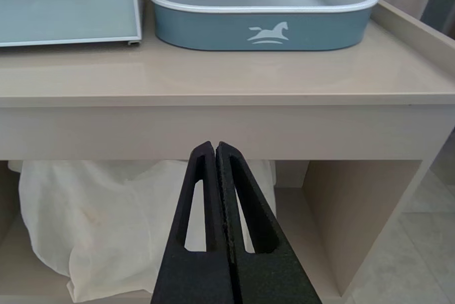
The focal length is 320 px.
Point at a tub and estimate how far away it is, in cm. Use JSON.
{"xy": [210, 19], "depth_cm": 43.7}
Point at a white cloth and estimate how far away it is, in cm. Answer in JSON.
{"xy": [97, 205], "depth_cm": 64.0}
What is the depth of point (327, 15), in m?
0.428
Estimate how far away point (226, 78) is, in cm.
40.1
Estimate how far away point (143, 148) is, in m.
0.429
